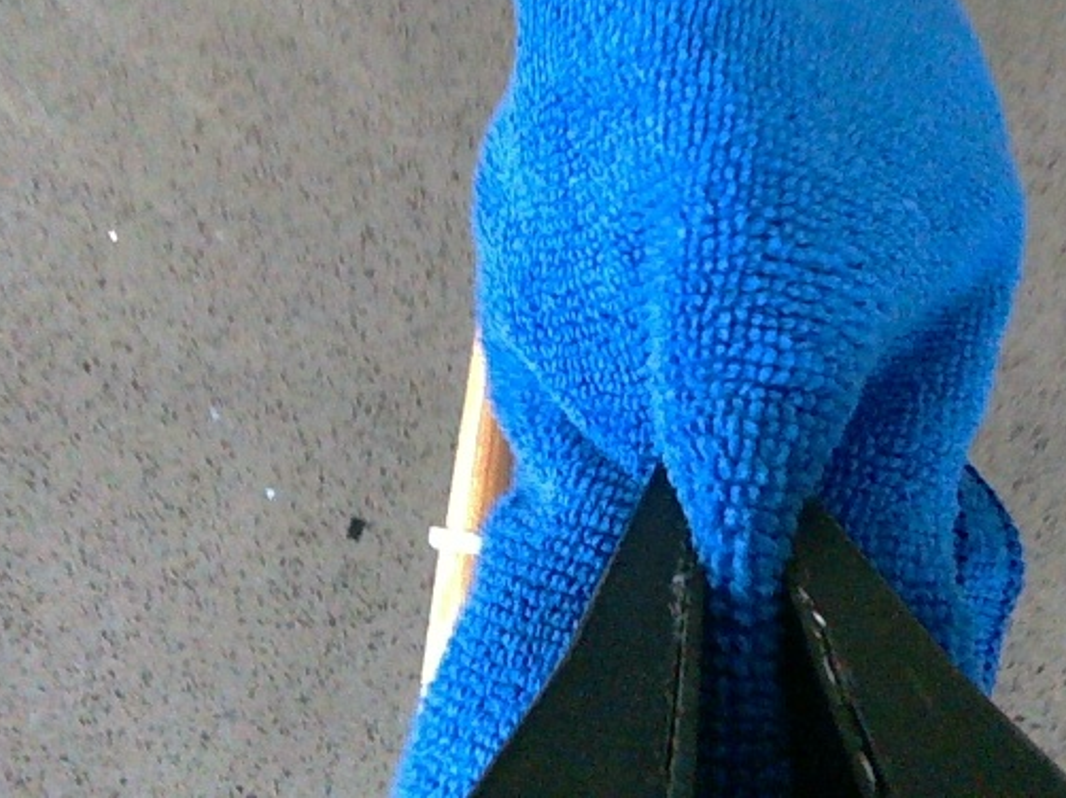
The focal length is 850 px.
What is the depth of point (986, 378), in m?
0.114
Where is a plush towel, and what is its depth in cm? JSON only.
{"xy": [744, 160], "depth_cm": 9.8}
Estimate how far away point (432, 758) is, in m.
0.095
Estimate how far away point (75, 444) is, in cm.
31.3
